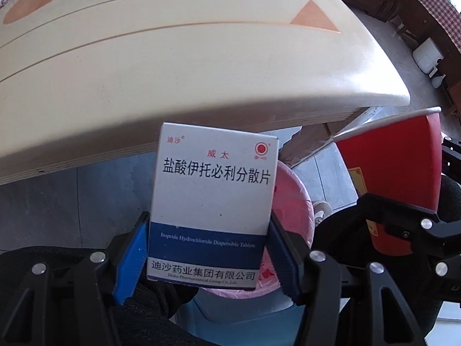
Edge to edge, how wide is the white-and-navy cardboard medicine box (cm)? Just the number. 6.0
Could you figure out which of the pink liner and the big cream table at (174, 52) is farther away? pink liner
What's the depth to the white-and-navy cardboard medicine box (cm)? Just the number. 10.3
